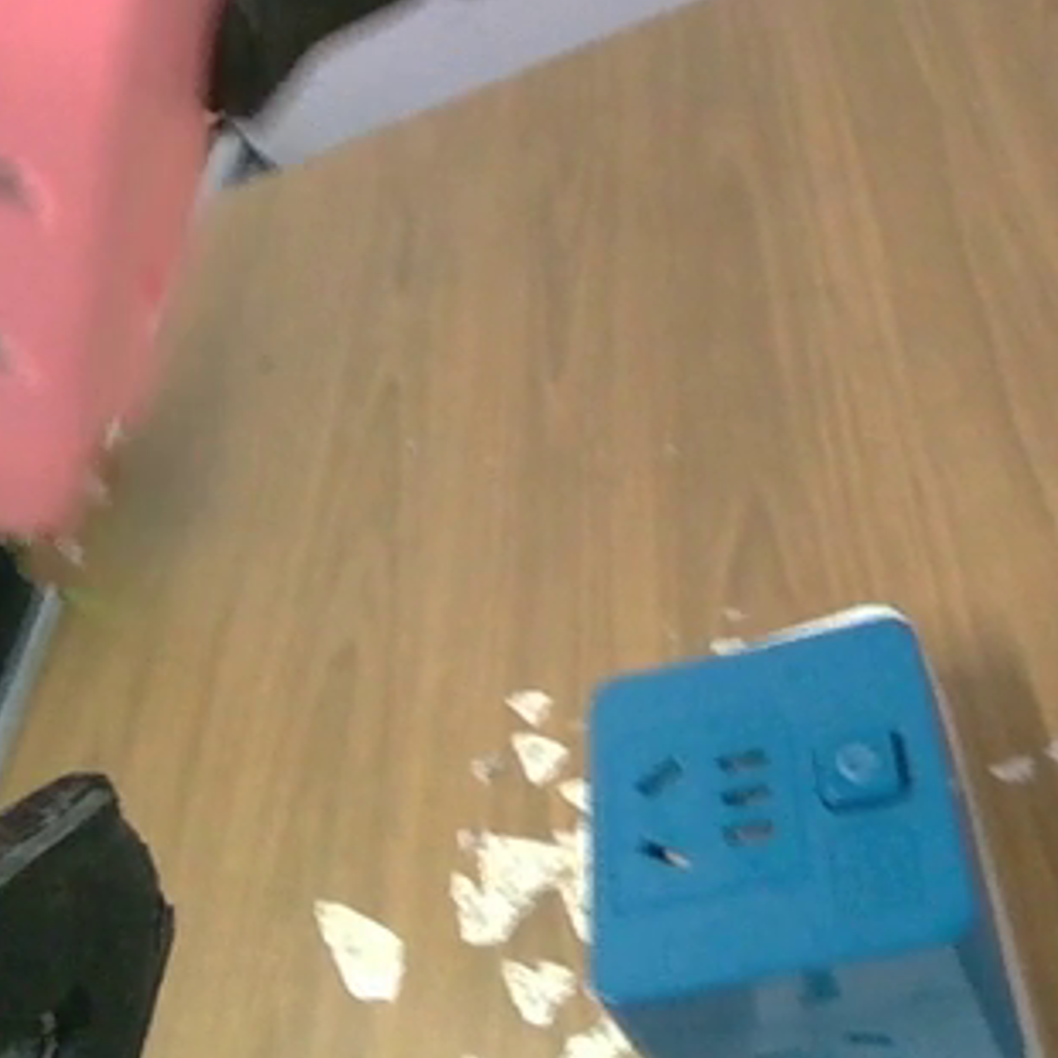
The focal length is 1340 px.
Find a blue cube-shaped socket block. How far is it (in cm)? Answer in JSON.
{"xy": [796, 930], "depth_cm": 19.5}
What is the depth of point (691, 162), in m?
0.534
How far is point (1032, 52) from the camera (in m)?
0.495
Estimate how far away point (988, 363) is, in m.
0.392
